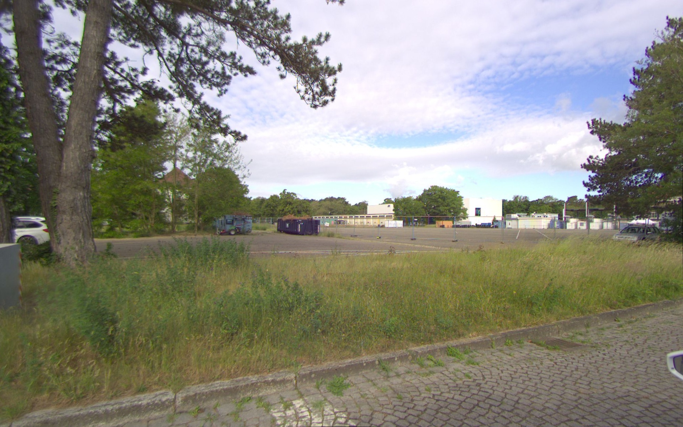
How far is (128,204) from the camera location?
948 inches

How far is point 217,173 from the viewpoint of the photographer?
91.7 feet

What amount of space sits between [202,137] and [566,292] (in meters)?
28.0

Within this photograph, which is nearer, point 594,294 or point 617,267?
point 594,294

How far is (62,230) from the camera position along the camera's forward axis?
7385 mm

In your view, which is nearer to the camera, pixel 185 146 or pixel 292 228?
pixel 185 146

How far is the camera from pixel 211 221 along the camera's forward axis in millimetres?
32878

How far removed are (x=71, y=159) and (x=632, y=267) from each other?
41.5 feet

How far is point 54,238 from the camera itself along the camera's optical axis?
7.38m

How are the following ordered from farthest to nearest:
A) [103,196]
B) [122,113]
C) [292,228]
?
[292,228] > [103,196] > [122,113]

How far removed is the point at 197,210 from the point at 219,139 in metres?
5.99

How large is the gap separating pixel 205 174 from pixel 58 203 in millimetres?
22111

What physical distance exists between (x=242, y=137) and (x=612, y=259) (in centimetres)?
1216

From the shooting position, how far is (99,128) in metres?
12.6

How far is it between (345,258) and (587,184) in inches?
1252

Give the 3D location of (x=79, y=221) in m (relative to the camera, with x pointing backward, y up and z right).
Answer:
(-7.61, -0.10, -5.74)

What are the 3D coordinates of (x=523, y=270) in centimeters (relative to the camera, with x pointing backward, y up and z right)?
(-715, -107, 366)

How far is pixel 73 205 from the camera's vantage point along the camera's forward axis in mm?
7548

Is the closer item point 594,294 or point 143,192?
point 594,294

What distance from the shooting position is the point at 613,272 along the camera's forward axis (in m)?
7.77

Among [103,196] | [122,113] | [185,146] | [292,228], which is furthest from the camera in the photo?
[292,228]

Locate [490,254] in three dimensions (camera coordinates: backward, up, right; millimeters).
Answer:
(-10208, -1064, 4254)

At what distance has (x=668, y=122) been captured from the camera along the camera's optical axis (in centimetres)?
2100
